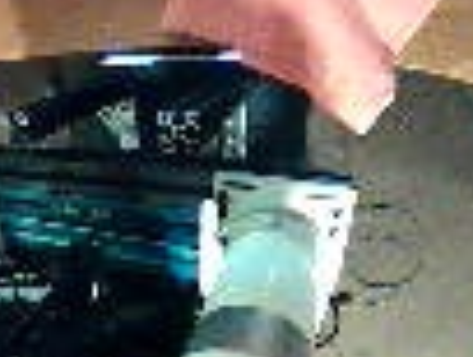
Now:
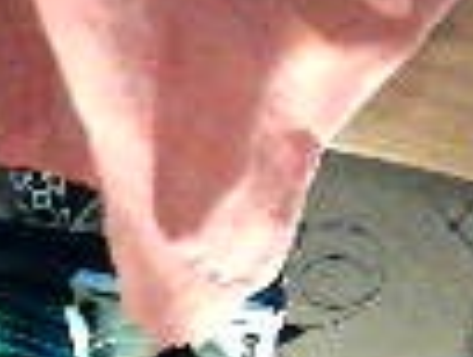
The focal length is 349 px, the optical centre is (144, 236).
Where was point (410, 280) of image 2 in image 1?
[447, 261]
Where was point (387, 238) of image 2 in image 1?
[428, 222]
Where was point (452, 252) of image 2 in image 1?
out of view
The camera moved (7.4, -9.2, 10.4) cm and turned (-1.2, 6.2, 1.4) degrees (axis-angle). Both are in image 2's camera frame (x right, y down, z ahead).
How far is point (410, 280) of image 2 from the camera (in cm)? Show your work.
In image 1: (447, 261)
Lens distortion: too large to triangulate
Depth by eye: about 86.4 cm
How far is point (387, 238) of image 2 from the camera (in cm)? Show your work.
In image 1: (428, 222)
Lens distortion: too large to triangulate
Depth by eye: about 83.1 cm
